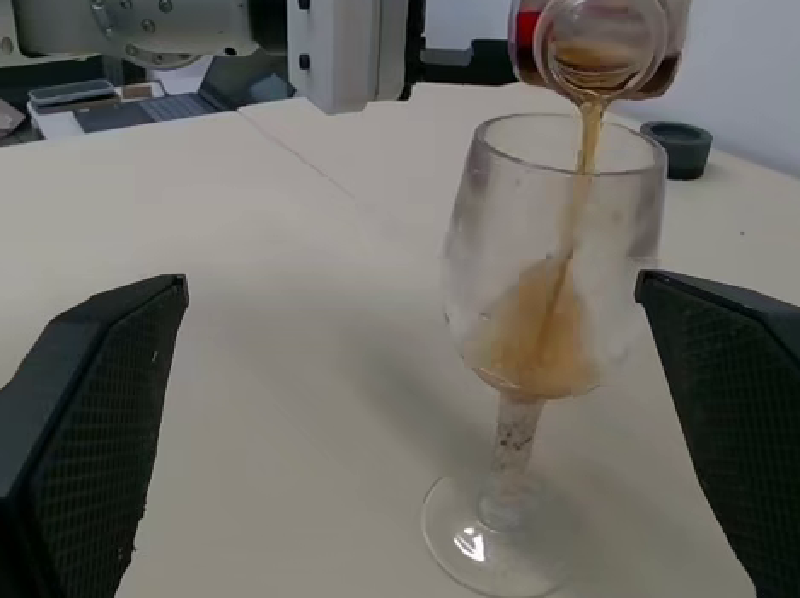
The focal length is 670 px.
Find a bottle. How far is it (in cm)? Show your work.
Location: (584, 48)
Edges: (510, 27), (686, 27)
Apparent size = 686 − 510 = 176 px
Real size ≈ 5.0 cm
Distance from the camera = focal length × real size ÷ apparent size = 670 × 5.0 ÷ 176 = 19.0 cm
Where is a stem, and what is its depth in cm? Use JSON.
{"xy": [504, 496], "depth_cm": 28.5}
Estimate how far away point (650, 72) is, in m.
0.20
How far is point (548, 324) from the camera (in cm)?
20.6
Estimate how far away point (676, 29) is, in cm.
19.1
